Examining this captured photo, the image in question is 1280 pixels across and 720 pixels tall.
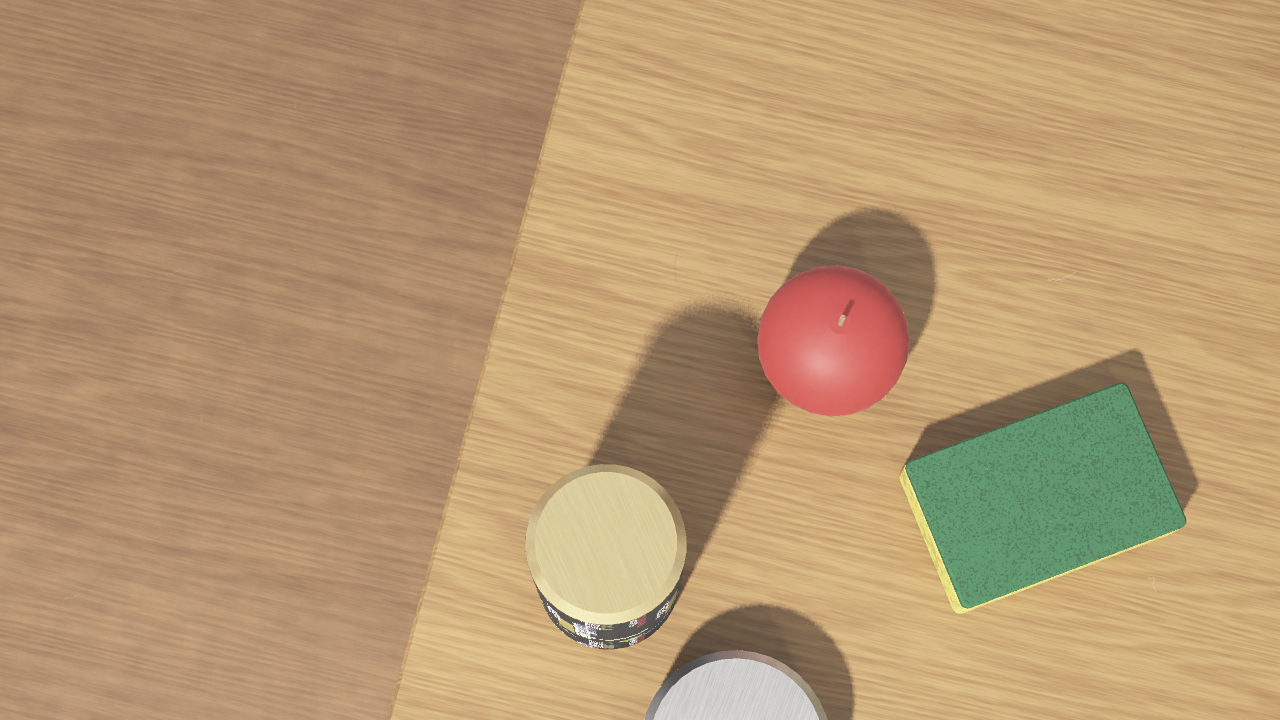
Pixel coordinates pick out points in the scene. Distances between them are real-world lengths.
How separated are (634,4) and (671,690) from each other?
1.130ft

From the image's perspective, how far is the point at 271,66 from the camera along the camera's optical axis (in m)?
1.873

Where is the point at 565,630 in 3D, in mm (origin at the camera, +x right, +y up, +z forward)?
(-33, -121, 882)

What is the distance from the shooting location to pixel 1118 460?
0.905 meters

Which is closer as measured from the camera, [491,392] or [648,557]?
[648,557]

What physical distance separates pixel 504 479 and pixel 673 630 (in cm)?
10.7

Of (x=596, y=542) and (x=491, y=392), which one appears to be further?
(x=491, y=392)

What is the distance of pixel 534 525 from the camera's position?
804 mm

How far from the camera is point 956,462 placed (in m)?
0.905

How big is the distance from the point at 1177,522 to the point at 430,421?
996mm

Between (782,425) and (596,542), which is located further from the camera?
(782,425)

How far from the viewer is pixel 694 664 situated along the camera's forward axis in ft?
2.881

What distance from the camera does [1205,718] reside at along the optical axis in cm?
90.6

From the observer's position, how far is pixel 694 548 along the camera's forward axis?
3.029ft

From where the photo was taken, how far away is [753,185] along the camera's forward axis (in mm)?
965

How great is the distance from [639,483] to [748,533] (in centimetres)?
13.3

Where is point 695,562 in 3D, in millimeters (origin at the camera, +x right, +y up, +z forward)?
(26, -95, 922)
